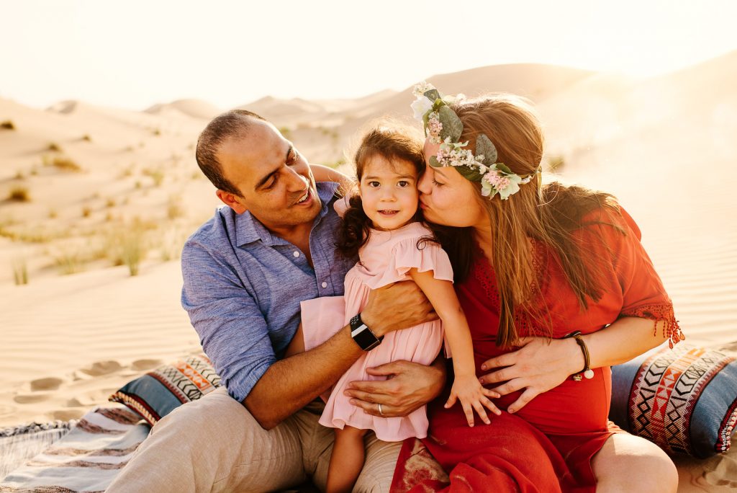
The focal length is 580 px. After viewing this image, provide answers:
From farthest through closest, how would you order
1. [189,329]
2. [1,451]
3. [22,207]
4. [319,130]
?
[319,130] → [22,207] → [189,329] → [1,451]

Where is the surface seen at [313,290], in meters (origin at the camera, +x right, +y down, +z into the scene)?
(-0.30, 0.25, 3.22)

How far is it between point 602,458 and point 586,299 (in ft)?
2.25

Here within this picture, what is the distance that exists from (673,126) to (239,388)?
16728mm

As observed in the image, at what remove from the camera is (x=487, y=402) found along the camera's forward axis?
260 centimetres

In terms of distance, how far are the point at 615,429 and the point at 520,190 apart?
3.99ft

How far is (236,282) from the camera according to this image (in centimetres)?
314

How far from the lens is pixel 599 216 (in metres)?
2.74

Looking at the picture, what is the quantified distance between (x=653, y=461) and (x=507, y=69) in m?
44.5

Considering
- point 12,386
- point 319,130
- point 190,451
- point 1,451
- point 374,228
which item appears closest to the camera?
point 190,451

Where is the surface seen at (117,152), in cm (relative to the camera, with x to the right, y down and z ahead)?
(-1175, -440, 2725)

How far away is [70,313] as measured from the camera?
712cm

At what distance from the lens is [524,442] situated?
242 centimetres

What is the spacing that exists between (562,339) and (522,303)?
9.5 inches

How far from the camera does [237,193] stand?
3311 millimetres

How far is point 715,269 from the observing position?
583cm

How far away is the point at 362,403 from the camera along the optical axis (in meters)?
2.74

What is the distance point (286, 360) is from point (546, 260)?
53.0 inches

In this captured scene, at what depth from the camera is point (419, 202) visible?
293 cm

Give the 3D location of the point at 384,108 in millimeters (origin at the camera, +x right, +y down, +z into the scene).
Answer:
(1223, -10410, 43938)

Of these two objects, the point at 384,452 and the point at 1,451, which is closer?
the point at 384,452

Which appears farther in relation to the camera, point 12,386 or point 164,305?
point 164,305

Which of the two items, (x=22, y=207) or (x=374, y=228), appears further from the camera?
(x=22, y=207)
